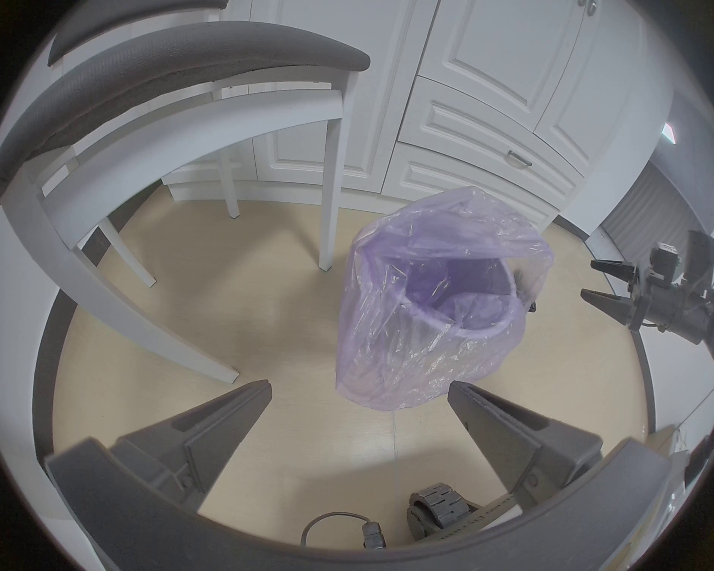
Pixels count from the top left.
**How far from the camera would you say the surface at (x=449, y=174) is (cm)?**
The depth is 53.6cm.

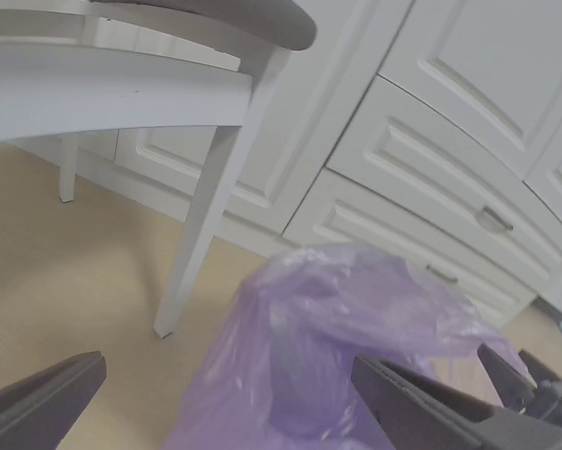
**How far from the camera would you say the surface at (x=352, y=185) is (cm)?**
The depth is 52.4cm.

